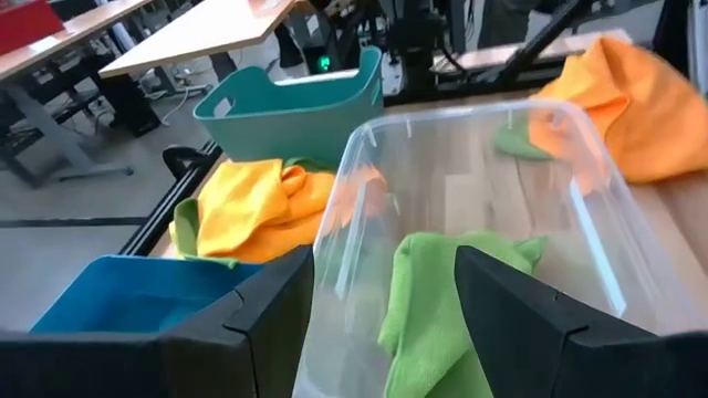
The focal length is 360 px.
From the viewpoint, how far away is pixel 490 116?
0.312 meters

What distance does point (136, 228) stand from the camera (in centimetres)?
219.5

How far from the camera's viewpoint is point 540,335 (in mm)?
67

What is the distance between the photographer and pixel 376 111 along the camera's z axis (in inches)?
20.54

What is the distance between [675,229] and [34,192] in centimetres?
389.0

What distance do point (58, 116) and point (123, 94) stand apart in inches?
23.08

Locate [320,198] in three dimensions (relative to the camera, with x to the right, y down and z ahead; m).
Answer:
(-0.042, -0.004, 0.415)

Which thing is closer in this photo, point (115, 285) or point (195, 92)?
point (115, 285)

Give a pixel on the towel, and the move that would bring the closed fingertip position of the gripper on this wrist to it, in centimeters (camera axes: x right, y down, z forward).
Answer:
(431, 299), offset (4.5, 5.2, 15.2)

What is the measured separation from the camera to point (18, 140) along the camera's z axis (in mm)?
2832

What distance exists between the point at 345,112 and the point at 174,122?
3368 millimetres

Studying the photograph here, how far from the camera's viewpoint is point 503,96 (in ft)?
1.942

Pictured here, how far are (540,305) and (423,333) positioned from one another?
0.193 m

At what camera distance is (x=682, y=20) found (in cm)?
48.3

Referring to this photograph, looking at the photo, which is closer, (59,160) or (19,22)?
(19,22)

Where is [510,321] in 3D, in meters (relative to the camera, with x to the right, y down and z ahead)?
(0.033, 0.026, 0.076)

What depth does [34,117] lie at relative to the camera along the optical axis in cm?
247.9

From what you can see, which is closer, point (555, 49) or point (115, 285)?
point (115, 285)
